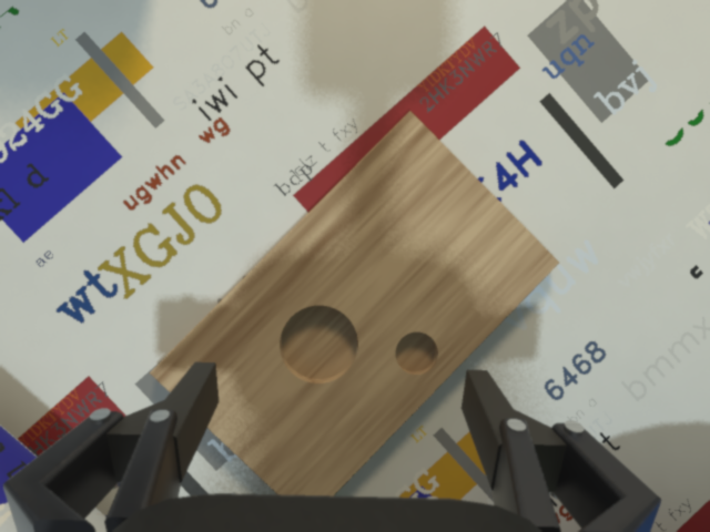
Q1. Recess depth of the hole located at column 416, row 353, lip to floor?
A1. 5 millimeters

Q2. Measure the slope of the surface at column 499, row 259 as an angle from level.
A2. 0°

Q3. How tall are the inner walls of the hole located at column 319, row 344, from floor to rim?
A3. 6 millimeters

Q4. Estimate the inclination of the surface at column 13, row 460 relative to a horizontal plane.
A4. 87°

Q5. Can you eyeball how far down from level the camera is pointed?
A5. 87°

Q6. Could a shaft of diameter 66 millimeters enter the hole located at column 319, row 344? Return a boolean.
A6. False

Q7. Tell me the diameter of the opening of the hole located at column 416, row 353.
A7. 17 millimeters

